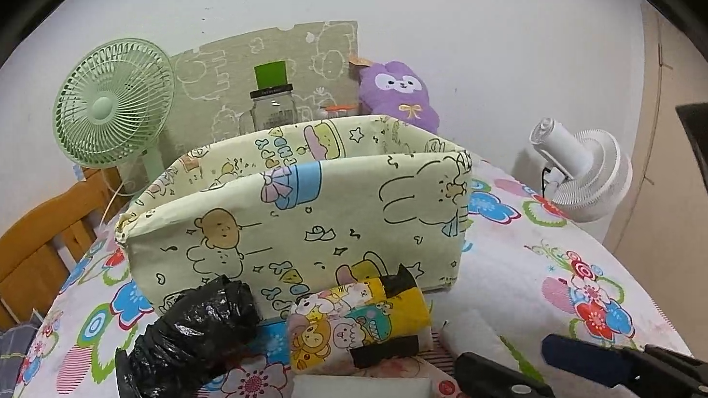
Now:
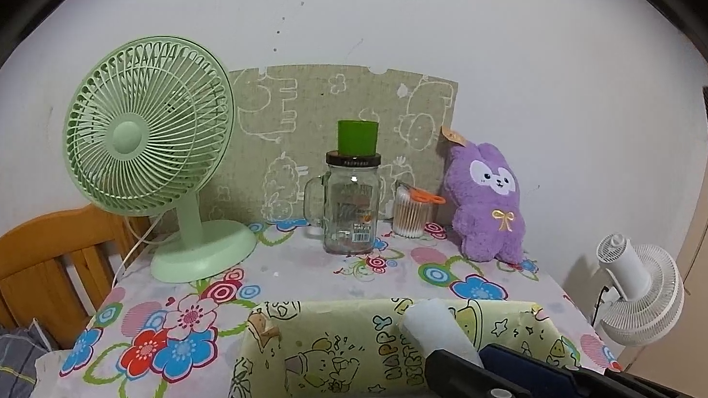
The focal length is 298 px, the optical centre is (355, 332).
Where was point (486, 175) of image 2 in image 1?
[390, 82]
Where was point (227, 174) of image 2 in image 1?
[181, 133]
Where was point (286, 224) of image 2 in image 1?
hidden
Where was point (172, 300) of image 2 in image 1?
hidden
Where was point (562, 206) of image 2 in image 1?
[486, 104]
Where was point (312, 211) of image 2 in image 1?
hidden
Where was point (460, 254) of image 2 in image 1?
hidden
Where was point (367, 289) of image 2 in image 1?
hidden
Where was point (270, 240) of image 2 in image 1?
hidden
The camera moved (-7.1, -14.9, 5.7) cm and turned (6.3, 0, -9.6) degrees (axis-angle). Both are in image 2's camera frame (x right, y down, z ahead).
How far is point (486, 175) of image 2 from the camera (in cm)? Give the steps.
Same point in image 1: (390, 82)
Lens distortion: too large to triangulate
Depth ≈ 39.0 cm
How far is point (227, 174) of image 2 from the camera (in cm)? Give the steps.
Same point in image 1: (181, 133)
Lens distortion: too large to triangulate
Depth ≈ 42.6 cm
